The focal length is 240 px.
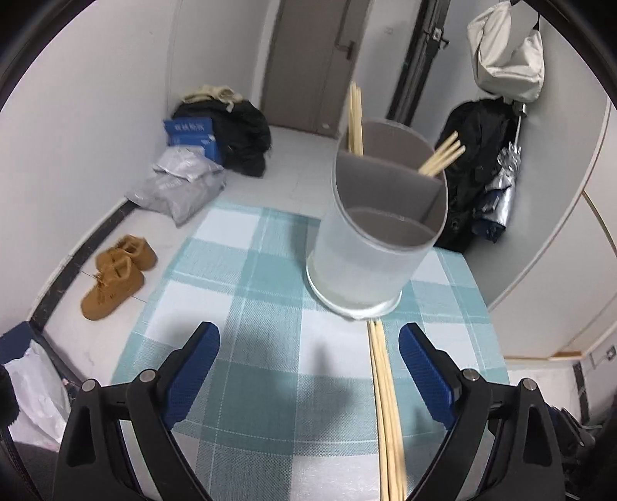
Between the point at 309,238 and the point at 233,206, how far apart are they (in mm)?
126

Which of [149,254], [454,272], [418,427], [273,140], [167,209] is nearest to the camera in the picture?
[418,427]

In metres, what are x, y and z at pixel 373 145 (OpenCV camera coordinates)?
(0.065, -0.116, 0.208)

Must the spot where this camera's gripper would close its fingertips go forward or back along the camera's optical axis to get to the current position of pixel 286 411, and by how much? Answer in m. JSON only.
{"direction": "forward", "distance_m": 0.033}

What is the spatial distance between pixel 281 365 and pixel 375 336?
0.099 m

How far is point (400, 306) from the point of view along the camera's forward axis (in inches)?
10.56

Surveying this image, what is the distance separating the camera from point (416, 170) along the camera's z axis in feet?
0.687

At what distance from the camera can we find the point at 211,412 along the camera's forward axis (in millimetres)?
148

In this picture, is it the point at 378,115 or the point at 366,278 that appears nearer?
the point at 366,278

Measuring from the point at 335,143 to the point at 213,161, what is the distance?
1.444 meters

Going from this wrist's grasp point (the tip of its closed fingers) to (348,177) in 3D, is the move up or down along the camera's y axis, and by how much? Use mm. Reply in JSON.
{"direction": "up", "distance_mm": 107}

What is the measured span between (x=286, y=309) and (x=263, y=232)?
0.121 m

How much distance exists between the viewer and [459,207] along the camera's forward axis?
43.5 cm

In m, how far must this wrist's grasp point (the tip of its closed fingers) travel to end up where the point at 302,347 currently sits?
0.090

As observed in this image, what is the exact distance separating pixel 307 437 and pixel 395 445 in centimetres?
7.8

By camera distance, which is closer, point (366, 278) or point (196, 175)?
point (366, 278)

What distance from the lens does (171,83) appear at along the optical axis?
2.623 feet

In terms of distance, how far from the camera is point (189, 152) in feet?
3.219

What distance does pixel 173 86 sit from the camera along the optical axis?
82.9 cm

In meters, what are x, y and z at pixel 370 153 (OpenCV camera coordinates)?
(0.062, -0.107, 0.212)

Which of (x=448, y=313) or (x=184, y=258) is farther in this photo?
(x=448, y=313)

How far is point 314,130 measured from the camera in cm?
220.6

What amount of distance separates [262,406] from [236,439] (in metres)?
0.037

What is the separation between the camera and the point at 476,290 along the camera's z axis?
1.042 feet

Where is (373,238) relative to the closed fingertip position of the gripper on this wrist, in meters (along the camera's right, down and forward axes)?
(0.049, -0.053, 0.043)

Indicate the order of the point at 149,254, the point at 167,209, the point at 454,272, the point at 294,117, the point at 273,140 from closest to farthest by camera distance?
the point at 454,272
the point at 149,254
the point at 167,209
the point at 273,140
the point at 294,117

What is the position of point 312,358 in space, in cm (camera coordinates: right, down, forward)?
(0.4, 8.7, 20.3)
